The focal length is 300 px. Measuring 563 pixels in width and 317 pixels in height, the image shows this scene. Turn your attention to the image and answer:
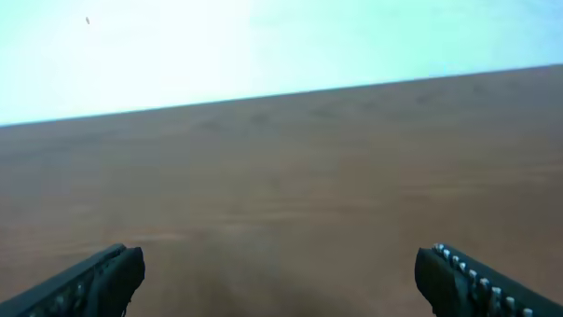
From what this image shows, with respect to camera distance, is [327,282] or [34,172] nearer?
[327,282]

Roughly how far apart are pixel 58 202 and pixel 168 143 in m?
0.164

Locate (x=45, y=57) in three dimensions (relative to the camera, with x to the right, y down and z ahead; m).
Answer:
(-0.403, -0.172, 0.509)

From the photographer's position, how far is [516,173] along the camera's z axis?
38.2cm

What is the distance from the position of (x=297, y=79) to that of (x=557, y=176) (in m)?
0.431

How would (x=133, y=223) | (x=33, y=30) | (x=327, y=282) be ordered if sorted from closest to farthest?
(x=327, y=282) → (x=133, y=223) → (x=33, y=30)

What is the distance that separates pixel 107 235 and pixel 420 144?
42.5 cm

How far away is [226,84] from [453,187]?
426mm

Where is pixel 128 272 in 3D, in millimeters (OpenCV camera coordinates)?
(-43, 32, 84)

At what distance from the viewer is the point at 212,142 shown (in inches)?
18.56

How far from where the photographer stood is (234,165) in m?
0.420

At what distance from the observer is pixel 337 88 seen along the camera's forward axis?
2.058ft

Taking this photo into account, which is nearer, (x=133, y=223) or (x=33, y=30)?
(x=133, y=223)

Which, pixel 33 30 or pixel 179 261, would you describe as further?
pixel 33 30

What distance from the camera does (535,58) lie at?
68.6cm

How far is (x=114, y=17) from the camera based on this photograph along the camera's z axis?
496 millimetres

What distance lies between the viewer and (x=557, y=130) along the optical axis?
0.462 meters

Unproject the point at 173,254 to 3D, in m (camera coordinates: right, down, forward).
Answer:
(-0.107, 0.095, 0.302)

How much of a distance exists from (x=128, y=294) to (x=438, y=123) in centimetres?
51.7

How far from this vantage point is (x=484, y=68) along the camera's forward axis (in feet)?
2.215

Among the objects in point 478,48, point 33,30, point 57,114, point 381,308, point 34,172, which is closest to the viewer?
point 381,308

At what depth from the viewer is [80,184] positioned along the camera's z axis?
398mm

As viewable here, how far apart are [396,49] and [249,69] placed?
0.303m
